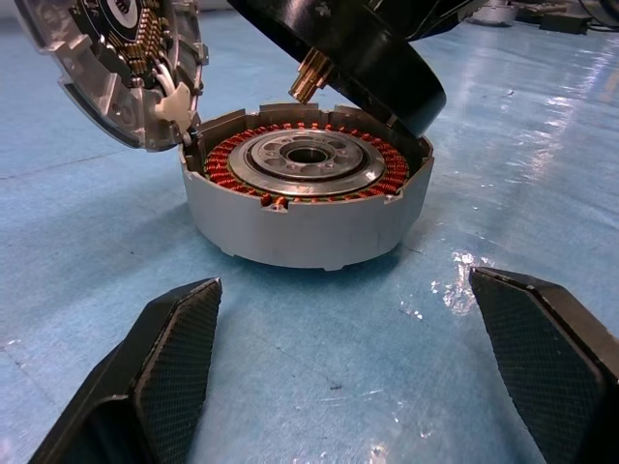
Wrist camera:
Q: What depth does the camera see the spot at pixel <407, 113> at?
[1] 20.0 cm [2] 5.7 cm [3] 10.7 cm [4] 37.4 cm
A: 3
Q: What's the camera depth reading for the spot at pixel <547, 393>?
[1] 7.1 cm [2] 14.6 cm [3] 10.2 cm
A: 1
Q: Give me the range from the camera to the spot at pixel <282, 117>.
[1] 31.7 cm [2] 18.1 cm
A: 2
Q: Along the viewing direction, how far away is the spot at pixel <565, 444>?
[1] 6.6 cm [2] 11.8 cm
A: 1
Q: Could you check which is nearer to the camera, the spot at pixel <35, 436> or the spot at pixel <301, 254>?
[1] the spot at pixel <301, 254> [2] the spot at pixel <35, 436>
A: 2
